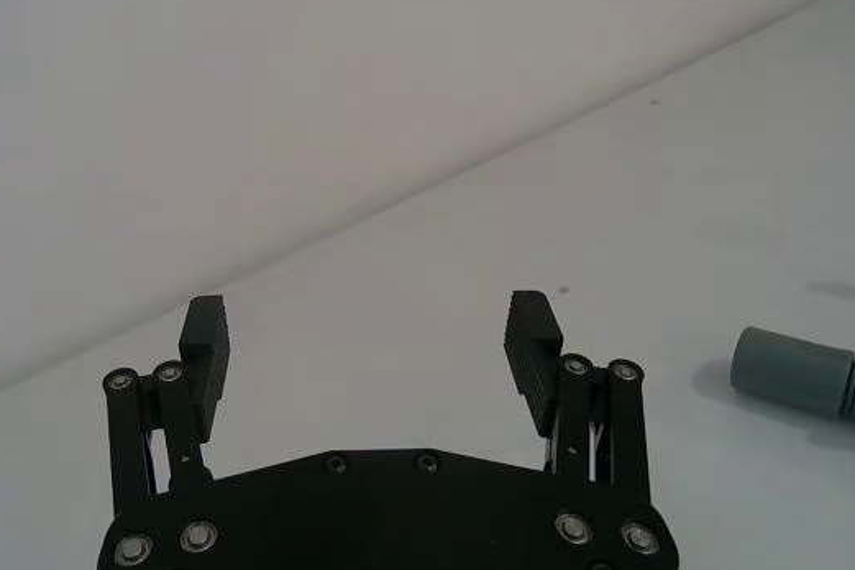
Operator: Looking at the smooth grey cuff seen at [793, 370], how wide is it (m)?
Robot: Roughly 0.025 m
Operator: Could you estimate how far the smooth grey cuff seen at [793, 370] is from the camera (m)?
Robot: Roughly 0.243 m
